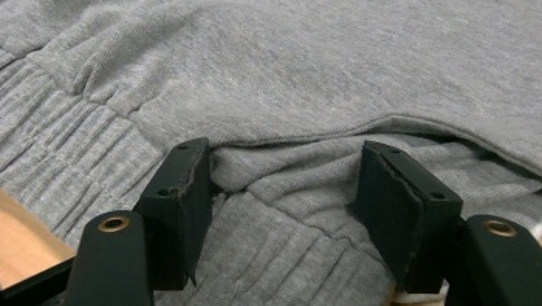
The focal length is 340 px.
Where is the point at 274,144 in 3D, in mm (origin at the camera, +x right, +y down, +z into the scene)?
(1, -3, 109)

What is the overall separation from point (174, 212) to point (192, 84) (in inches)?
2.78

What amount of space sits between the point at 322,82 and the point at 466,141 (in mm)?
51

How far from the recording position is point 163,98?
4.84 inches

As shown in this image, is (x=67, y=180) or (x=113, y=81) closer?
(x=67, y=180)

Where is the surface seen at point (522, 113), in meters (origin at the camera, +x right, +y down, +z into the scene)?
(0.088, -0.014, 0.121)

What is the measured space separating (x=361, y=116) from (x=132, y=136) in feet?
0.256

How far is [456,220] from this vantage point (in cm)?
6.9

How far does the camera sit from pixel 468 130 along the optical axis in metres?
0.106

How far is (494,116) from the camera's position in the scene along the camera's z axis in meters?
0.118

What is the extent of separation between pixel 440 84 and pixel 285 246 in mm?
83

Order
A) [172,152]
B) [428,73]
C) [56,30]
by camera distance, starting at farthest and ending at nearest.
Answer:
[56,30]
[428,73]
[172,152]

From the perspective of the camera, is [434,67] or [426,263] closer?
[426,263]

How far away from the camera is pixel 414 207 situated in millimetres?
71

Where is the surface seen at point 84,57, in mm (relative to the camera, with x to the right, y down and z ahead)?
(-75, -38, 133)

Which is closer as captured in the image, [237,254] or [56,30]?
[237,254]

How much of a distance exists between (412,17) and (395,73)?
0.127ft

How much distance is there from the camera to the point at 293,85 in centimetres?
12.2

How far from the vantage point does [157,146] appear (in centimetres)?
11.0

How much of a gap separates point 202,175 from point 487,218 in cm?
6.5

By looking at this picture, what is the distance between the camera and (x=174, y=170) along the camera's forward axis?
0.079 m

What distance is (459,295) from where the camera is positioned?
0.219ft

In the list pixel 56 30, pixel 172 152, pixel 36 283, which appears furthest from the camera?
pixel 56 30
